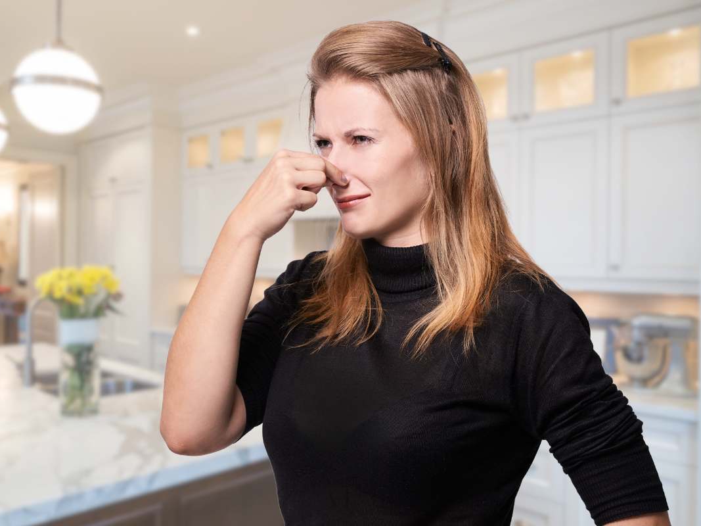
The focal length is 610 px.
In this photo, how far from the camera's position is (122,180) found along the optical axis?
505 cm

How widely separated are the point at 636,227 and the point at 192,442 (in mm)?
2250

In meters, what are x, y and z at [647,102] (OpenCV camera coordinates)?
(1.20, -0.65, 2.49)

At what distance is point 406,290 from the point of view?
836mm

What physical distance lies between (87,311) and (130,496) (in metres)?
0.87

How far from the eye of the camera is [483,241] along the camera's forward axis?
32.0 inches

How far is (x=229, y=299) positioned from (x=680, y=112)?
7.45 feet

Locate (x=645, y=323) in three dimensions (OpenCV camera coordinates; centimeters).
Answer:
(123, 25, 257)

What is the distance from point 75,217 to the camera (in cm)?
559

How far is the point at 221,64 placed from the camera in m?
4.11

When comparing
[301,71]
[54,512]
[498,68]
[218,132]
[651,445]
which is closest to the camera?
[54,512]

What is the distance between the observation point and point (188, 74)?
4347mm

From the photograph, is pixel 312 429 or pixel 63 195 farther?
pixel 63 195

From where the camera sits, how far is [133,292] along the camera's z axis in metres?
4.92

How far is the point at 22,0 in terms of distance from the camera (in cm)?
303

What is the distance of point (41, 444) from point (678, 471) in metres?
2.17

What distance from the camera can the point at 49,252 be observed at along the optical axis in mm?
5667

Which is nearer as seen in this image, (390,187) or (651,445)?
(390,187)

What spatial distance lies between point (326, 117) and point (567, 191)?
2184 millimetres

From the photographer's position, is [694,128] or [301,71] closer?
[694,128]

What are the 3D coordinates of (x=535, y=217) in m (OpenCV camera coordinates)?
(0.85, -0.21, 2.82)

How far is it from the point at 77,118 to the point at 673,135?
2235 mm

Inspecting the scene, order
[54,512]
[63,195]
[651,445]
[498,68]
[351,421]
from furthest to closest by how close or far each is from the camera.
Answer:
[63,195] → [498,68] → [651,445] → [54,512] → [351,421]
